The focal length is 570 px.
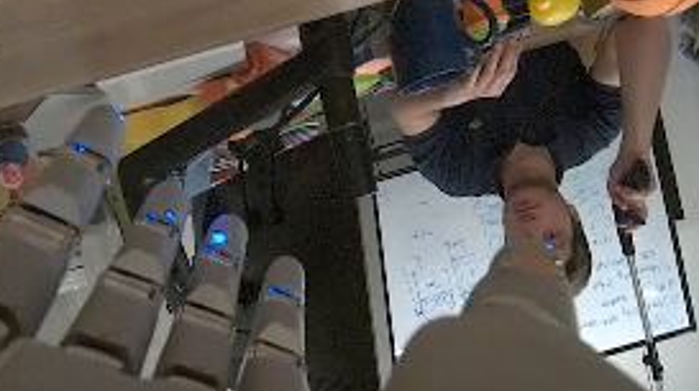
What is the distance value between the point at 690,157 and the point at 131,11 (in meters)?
2.508

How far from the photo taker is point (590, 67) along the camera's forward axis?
139.3 cm

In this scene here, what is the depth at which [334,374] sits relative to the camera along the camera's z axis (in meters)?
0.711

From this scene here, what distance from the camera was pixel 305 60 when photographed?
554 millimetres

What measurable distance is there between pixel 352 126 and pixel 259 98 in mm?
101

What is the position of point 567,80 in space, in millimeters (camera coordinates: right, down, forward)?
(500, -241, 1402)

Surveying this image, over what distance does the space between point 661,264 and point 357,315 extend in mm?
1798

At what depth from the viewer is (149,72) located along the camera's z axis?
0.612m

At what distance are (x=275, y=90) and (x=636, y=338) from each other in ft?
6.269

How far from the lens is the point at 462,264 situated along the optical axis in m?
2.038

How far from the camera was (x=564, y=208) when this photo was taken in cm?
132.1

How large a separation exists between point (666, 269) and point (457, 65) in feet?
5.957

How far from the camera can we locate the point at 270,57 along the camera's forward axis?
695 millimetres

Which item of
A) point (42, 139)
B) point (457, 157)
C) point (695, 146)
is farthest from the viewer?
point (695, 146)

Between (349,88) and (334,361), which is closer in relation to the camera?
(349,88)

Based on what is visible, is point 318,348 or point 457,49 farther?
point 318,348

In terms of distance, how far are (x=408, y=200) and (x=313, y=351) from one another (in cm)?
132.4

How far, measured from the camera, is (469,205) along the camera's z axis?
2.059 m

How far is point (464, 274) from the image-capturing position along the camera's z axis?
2037 mm

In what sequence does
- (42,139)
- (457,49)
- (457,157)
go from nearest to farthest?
(457,49) < (42,139) < (457,157)

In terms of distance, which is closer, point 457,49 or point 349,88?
point 349,88

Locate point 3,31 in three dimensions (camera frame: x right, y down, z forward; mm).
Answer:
(-211, -92, 337)

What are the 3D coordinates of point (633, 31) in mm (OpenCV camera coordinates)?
(534, -282, 1165)
